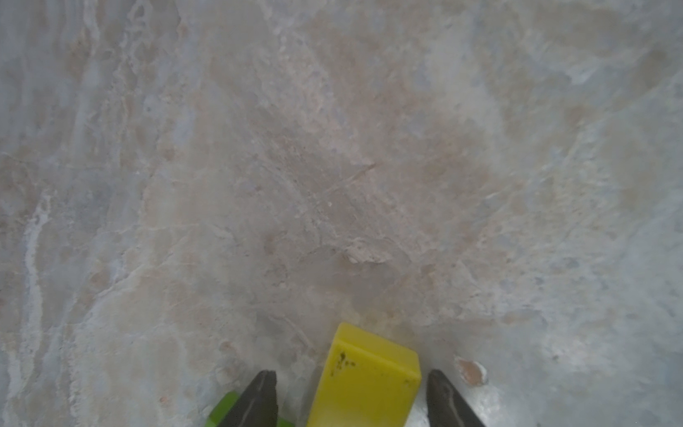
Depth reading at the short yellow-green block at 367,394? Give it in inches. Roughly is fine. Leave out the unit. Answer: 3
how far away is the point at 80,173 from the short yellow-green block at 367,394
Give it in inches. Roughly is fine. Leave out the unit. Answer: 6
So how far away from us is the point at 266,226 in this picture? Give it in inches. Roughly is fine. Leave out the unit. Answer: 4
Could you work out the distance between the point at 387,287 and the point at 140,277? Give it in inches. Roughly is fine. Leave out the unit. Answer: 4
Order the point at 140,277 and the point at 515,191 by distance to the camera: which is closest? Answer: point at 515,191
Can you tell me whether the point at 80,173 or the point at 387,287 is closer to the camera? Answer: point at 387,287
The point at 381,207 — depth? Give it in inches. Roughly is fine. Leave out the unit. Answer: 4
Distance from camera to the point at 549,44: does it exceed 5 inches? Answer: No.
